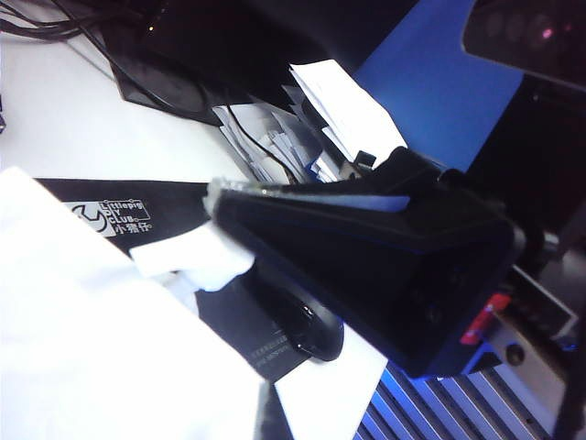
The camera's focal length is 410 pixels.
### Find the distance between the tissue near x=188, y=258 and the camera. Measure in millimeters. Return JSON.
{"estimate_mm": 116}

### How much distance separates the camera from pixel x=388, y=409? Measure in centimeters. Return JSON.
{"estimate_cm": 88.6}

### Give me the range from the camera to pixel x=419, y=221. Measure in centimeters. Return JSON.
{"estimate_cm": 12.8}

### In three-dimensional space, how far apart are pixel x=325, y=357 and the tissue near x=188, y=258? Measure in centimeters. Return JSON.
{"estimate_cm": 29.3}

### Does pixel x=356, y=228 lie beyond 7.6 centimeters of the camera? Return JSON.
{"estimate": true}

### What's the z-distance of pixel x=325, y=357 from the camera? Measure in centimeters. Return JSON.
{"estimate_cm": 38.0}

